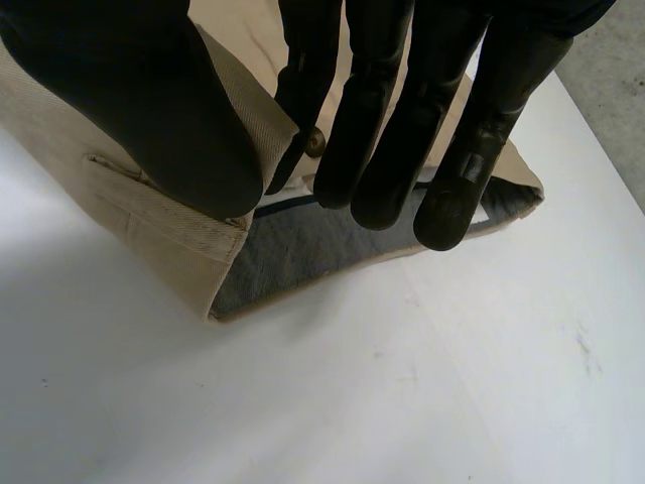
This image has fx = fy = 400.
[request] quick q: point <142, 261> under 0.4m from the cam?
Options: No | Yes
[reply] Yes
[request] At what distance from the camera does point <28, 258> appear?
Options: 0.084m | 0.244m | 0.143m | 0.049m
[reply] 0.143m
[request] Would point <315, 237> be more than 0.4m from the camera in this shot?
Options: No | Yes
[reply] No
[request] How distant is point <606, 191> from point <66, 255>?
Options: 0.613m | 0.952m
[reply] 0.613m
[request] Is the distance from the camera to point <277, 295> smaller than the distance from the camera to point <66, 255>?
Options: No | Yes
[reply] No
[request] Out of point <51, 188> and point <606, 191>, which is closer in?
Options: point <606, 191> | point <51, 188>
[reply] point <51, 188>
[request] how far is it point <28, 258> to point <315, 237>
Options: 0.129m | 0.062m
[reply] 0.129m
